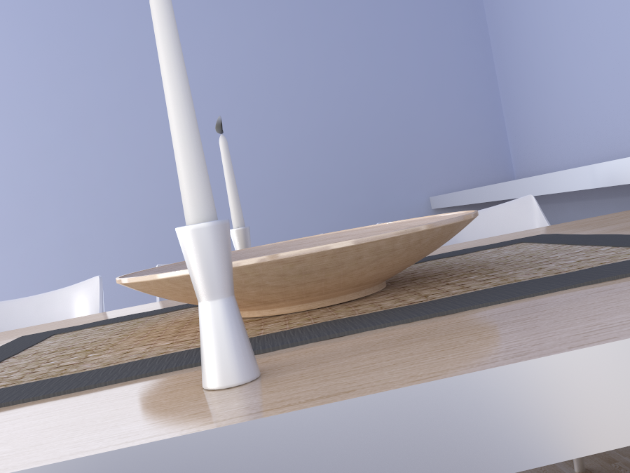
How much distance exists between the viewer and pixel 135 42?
3011 mm

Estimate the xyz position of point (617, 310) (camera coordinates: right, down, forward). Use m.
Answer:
(0.23, 0.06, 0.47)

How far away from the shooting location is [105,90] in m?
3.00

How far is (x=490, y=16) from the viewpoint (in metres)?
3.10

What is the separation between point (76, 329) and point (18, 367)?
305mm

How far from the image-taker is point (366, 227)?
108 centimetres

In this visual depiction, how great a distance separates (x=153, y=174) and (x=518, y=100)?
5.90ft

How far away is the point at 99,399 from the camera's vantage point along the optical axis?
1.66ft

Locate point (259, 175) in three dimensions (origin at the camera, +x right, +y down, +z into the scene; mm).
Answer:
(-272, -299, 3065)

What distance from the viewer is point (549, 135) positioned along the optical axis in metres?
2.73

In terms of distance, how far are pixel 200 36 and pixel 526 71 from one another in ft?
5.13

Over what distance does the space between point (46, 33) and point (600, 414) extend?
3.16m

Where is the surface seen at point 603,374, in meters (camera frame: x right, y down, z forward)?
(0.18, 0.09, 0.39)

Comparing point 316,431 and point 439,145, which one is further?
point 439,145

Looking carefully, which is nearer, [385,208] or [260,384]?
[260,384]

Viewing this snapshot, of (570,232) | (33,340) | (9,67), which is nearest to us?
(33,340)

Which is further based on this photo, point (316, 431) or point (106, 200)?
point (106, 200)

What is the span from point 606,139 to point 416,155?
3.32ft

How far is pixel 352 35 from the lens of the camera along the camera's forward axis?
310 cm

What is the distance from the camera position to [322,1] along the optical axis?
10.1 ft

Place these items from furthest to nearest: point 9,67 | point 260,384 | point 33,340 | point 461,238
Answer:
point 9,67 → point 461,238 → point 33,340 → point 260,384

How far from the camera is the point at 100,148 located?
3.00 meters

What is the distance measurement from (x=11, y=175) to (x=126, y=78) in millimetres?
708
